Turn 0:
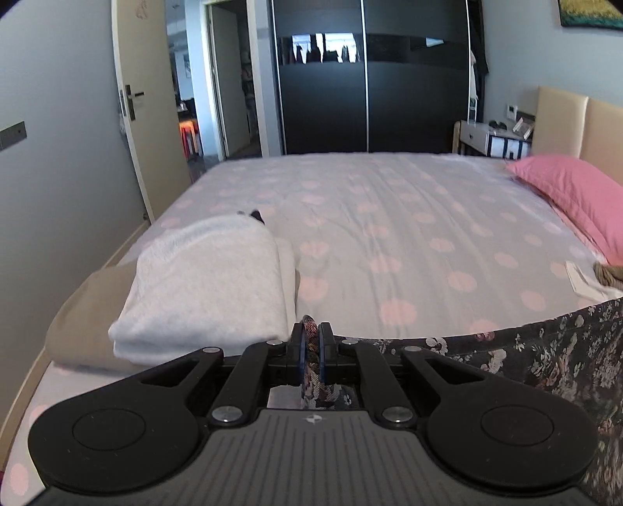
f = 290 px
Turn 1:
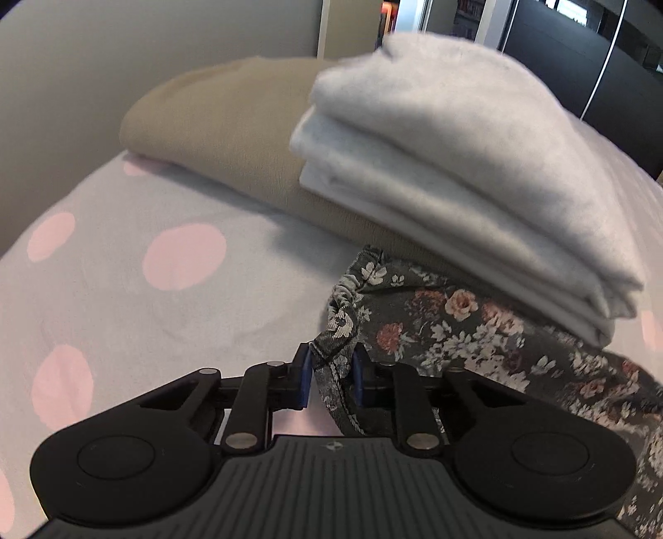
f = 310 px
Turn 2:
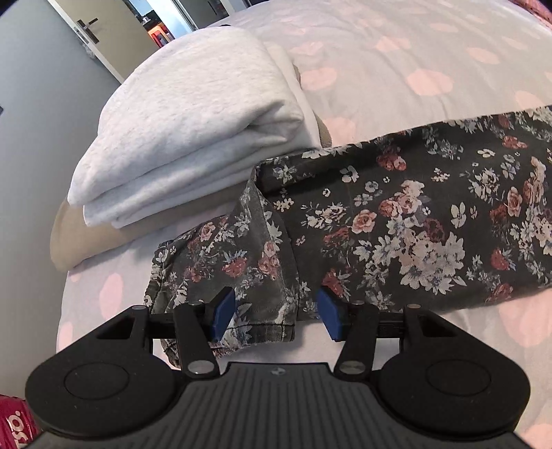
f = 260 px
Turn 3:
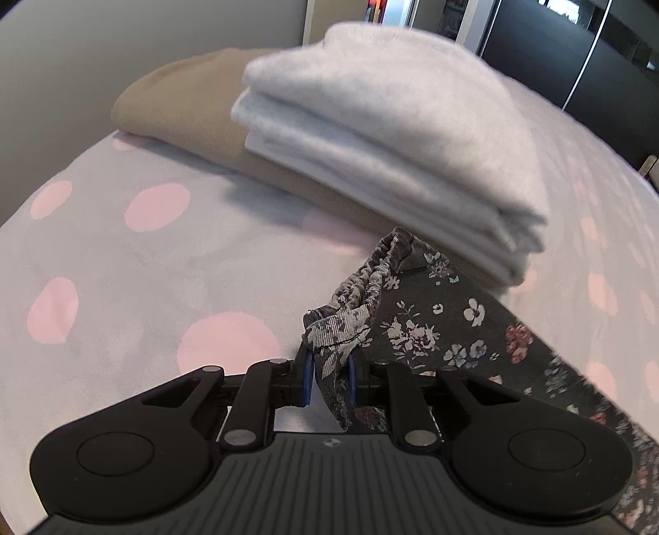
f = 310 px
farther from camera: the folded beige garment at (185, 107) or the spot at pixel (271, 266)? The farther one is the folded beige garment at (185, 107).
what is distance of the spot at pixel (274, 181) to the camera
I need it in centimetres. Maybe 28 centimetres.
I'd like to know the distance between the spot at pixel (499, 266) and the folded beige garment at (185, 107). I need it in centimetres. Best guess: 35 centimetres.
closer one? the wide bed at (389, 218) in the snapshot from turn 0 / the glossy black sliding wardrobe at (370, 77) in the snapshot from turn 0 The wide bed, by the look of it.
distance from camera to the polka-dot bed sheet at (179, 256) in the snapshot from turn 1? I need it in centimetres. Depth: 22 centimetres.
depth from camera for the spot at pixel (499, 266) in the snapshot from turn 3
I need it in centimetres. Maybe 23 centimetres.
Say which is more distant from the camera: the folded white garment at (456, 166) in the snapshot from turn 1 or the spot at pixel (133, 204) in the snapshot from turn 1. The spot at pixel (133, 204) in the snapshot from turn 1 lies farther out.
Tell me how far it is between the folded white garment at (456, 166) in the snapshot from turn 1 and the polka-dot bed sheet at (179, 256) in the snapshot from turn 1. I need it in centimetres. They're about 21 centimetres apart.
